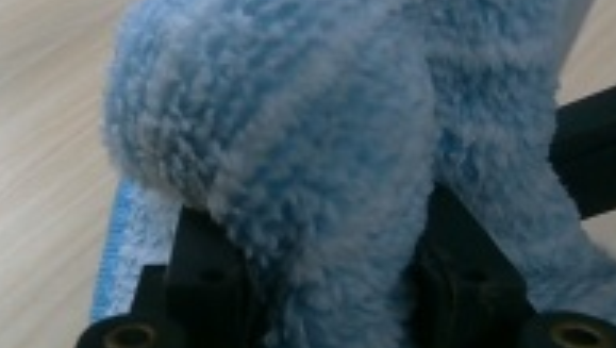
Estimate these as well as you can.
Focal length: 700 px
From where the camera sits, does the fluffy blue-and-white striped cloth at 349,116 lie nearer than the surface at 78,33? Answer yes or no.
Yes.
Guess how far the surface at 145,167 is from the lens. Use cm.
9.3 centimeters.
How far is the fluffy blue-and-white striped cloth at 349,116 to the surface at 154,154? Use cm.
2.6 centimeters.
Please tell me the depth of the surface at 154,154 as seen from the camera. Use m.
0.089 meters.
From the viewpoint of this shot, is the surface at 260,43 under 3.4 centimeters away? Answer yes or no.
No.
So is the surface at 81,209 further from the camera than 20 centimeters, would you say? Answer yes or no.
Yes.
